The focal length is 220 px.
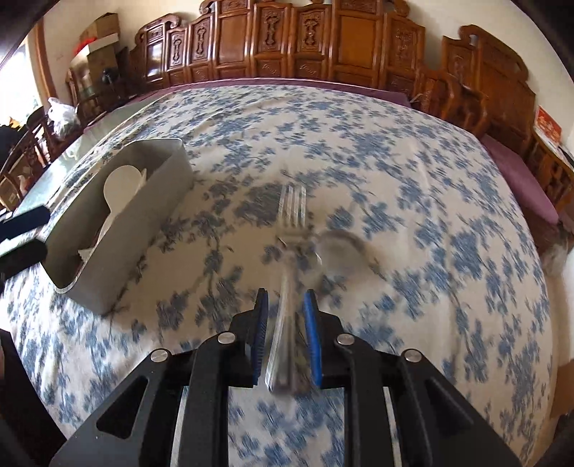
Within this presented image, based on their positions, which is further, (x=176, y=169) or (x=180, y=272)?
(x=176, y=169)

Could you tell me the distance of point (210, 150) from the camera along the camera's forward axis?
292mm

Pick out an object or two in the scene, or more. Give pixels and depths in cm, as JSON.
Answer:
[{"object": "spoon", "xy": [341, 252], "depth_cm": 18.8}]

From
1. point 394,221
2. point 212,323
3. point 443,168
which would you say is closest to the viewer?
point 212,323

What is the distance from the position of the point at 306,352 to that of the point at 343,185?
179 mm

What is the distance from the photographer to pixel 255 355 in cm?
7.4

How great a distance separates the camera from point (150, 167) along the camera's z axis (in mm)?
259

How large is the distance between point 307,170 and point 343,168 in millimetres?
46

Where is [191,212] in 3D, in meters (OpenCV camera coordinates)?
(-0.101, -0.032, 0.220)

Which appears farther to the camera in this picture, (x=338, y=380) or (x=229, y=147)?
(x=229, y=147)

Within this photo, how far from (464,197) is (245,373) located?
0.34 meters

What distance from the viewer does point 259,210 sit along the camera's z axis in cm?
21.8

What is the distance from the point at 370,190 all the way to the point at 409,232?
0.07 meters

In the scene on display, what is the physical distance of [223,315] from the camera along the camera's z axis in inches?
6.21

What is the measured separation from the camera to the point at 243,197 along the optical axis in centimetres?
23.0

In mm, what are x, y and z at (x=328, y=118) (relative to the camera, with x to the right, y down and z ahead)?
(79, -227, 353)

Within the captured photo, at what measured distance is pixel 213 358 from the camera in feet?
0.22

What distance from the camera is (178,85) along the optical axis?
1103mm
